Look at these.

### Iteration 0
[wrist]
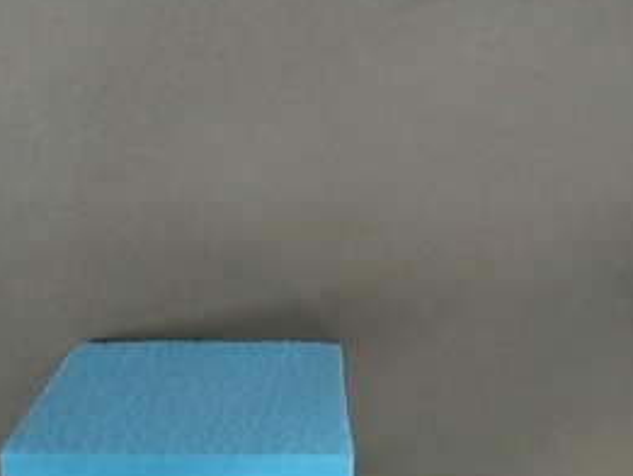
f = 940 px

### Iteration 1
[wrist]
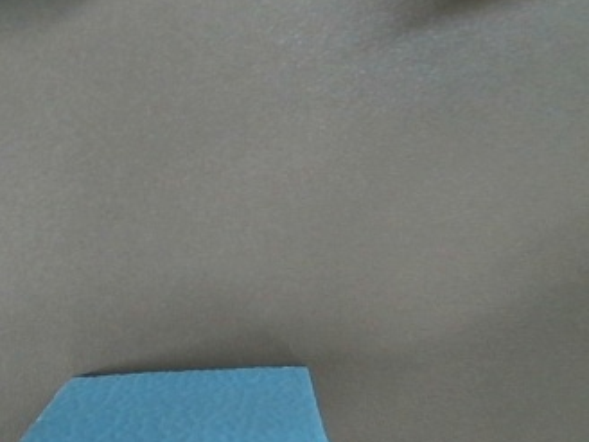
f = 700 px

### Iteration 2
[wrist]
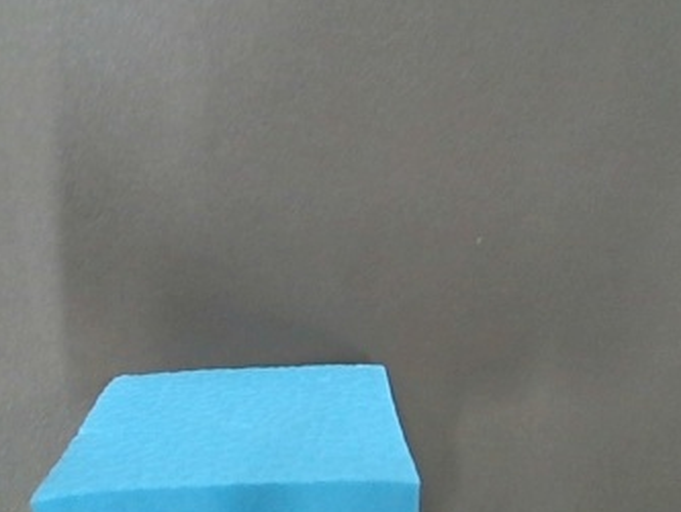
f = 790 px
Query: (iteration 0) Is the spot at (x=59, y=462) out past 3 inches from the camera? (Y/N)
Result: Y.
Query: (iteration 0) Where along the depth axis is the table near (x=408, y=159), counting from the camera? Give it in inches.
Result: 8.1 inches.
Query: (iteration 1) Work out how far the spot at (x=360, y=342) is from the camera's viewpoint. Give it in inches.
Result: 6.8 inches.
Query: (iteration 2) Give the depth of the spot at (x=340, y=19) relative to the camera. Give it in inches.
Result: 6.6 inches.
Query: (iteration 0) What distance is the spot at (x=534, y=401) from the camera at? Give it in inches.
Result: 8.6 inches.
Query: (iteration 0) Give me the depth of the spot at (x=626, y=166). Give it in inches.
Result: 8.1 inches.
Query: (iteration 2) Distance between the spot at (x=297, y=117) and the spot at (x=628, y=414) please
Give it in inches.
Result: 4.0 inches.
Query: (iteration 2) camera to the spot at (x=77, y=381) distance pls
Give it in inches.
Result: 6.9 inches.
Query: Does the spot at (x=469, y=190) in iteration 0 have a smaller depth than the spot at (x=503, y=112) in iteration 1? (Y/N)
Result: N.
